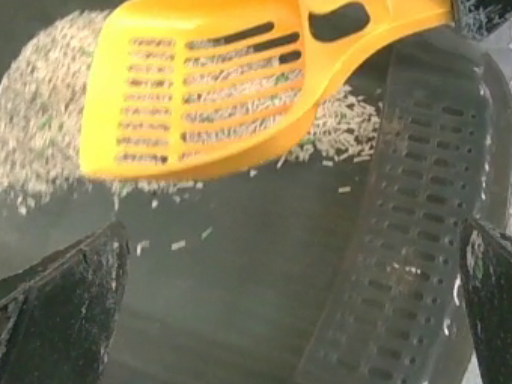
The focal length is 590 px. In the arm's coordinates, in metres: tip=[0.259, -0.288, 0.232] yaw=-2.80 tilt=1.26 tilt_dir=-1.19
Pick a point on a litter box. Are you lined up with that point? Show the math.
Litter box: pixel (339, 359)
Where the gripper would land if lowered vertically: (331, 317)
Offset right in the image ≈ 0.004 m
Offset up in the image ≈ -0.019 m
Image right, in the arm's axes = (cos(yaw), sin(yaw)) = (cos(-2.80), sin(-2.80)) = (-0.942, -0.335)
Image up, in the arm's axes = (-sin(yaw), cos(yaw)) = (0.335, -0.942)
Move = offset right · image right + offset up · image up = 0.004 · (-0.942, -0.335) + (-0.019) · (0.335, -0.942) = (-0.010, 0.017) m
Target = tip + move = (0.259, -0.288) + (-0.010, 0.017) = (0.249, -0.271) m
Length of the move = √((-0.010)² + 0.017²) = 0.01972 m
Lined up (within 0.02 m)? 0.01972 < 0.02, so yes
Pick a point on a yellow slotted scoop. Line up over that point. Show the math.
Yellow slotted scoop: pixel (211, 76)
Where the gripper would land if lowered vertically: (331, 317)
Offset right in the image ≈ -0.046 m
Offset up in the image ≈ 0.097 m
Image right, in the arm's axes = (cos(yaw), sin(yaw)) = (cos(-2.80), sin(-2.80)) = (-0.942, -0.335)
Image up, in the arm's axes = (-sin(yaw), cos(yaw)) = (0.335, -0.942)
Move = offset right · image right + offset up · image up = -0.046 · (-0.942, -0.335) + 0.097 · (0.335, -0.942) = (0.076, -0.076) m
Target = tip + move = (0.259, -0.288) + (0.076, -0.076) = (0.335, -0.364) m
Length of the move = √(0.076² + (-0.076)²) = 0.107 m
Lined up before the move (within 0.02 m)? 0.107 ≥ 0.02, so no
